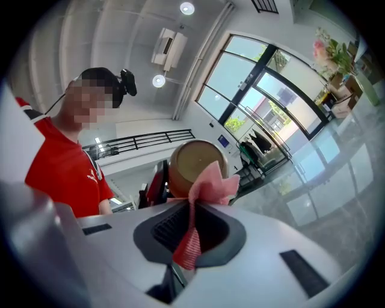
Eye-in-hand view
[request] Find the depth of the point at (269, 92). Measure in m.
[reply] approx. 1.91 m
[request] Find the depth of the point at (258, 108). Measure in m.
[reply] approx. 2.33 m
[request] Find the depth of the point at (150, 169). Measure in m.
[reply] approx. 3.23 m
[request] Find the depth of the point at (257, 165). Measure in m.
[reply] approx. 2.48 m
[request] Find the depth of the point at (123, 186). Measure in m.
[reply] approx. 2.87 m
